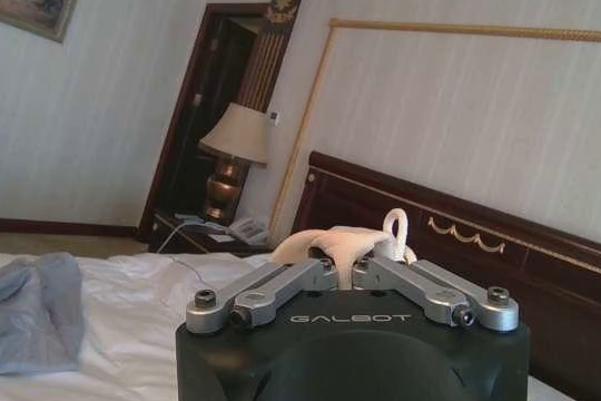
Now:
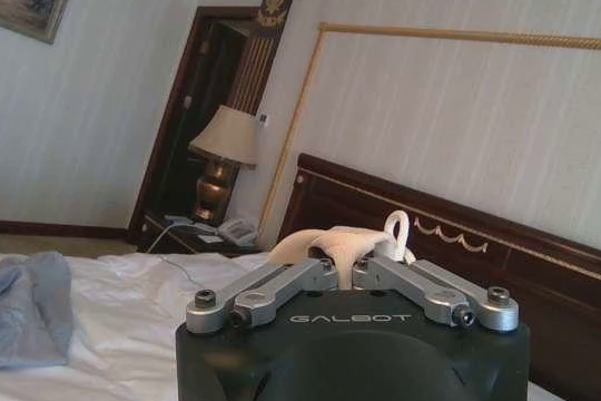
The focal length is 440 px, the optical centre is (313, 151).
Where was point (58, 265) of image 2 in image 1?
[68, 266]
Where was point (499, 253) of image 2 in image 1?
[516, 253]
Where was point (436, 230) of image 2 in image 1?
[451, 229]
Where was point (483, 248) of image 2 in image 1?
[500, 249]
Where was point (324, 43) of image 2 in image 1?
[335, 40]
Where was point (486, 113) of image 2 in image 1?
[503, 109]
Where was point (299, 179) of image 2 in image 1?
[311, 178]
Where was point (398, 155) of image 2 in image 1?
[412, 153]
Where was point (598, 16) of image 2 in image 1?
out of view
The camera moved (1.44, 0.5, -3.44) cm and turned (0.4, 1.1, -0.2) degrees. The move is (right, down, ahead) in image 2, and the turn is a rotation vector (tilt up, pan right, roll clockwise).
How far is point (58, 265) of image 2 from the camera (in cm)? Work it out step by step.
In image 1: (68, 266)
Lens distortion: small
With the camera's turn undone = (68, 266) rotated by (-0.4, -1.1, 0.2) degrees = (56, 270)
Parallax in y = 270 - 265 = 5 px, too small to triangulate
Depth by eye ≈ 140.7 cm
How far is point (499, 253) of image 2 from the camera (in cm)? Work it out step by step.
In image 1: (516, 253)
Lens distortion: small
With the camera's turn undone = (516, 253) rotated by (-0.4, -1.1, 0.2) degrees = (506, 256)
Parallax in x = 506 - 499 = 7 px, too small to triangulate
Depth by eye ≈ 176.5 cm
